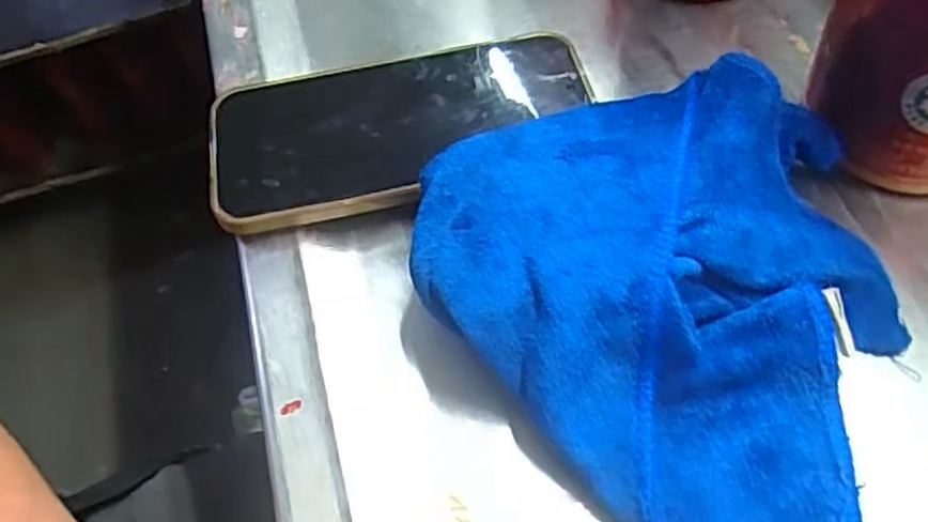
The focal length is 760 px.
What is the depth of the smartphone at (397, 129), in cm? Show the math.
Opposite edges: (210, 172), (594, 95)
Physical span parallel to the image plane ≈ 16.4 cm
Span in pixels = √((594 - 210)² + (172 - 95)²) = 392 px
Depth = focal length × physical span / span in pixels = 760 × 16.4 / 392 = 31.8 cm
